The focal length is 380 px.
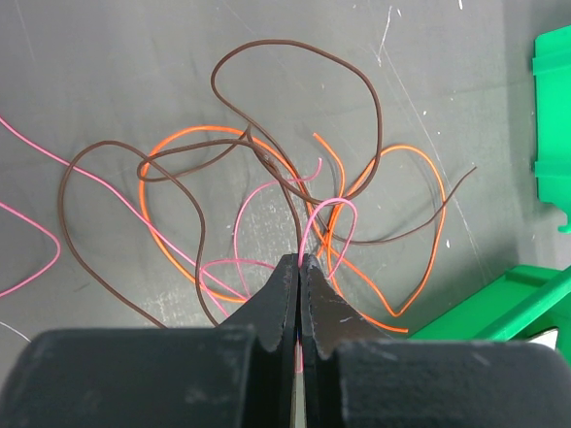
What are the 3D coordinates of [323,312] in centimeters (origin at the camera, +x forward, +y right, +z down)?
(8.7, 0.9, 2.3)

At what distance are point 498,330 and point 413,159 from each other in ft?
0.436

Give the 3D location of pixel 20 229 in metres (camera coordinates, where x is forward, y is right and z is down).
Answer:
(0.185, -0.128, 0.007)

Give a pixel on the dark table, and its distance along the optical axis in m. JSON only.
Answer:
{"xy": [127, 41], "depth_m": 0.195}

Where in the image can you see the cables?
(291,208)

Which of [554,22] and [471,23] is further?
[554,22]

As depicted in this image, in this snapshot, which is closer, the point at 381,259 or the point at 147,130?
the point at 147,130

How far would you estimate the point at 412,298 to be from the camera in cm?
29.3

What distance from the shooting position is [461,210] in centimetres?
30.6

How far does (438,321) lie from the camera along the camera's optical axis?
0.991 ft

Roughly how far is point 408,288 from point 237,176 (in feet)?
0.528

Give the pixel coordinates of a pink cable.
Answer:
(336, 199)

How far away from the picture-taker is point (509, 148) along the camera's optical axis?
323 millimetres

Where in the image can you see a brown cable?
(302,47)

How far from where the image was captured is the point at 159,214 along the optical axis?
0.691 feet

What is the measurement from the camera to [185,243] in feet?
0.715

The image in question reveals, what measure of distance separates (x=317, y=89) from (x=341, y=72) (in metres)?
0.022

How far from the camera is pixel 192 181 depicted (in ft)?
0.709

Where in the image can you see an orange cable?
(205, 128)

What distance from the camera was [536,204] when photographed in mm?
346

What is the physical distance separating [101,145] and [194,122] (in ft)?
0.162

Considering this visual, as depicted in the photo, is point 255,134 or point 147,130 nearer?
point 147,130
